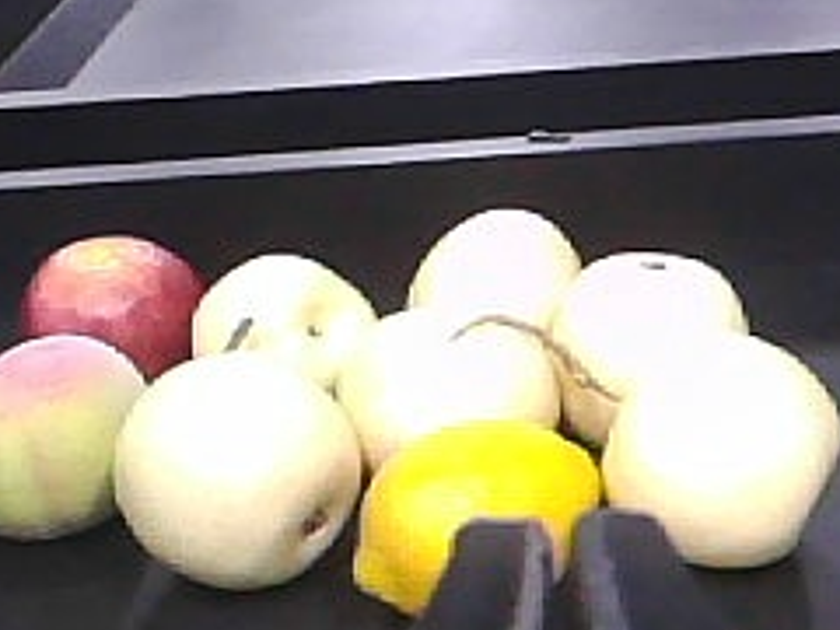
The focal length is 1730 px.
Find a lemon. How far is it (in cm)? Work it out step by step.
Location: (463, 474)
Edges: (358, 545), (593, 464)
Size in pixels = √((593 − 358)² + (545 − 464)²) = 249 px
Physical size ≈ 8.5 cm
Distance = focal length × physical size / size in pixels = 1730 × 8.5 / 249 = 59.1 cm
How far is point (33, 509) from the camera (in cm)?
64.6
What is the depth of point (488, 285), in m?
0.699
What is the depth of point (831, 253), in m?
0.839
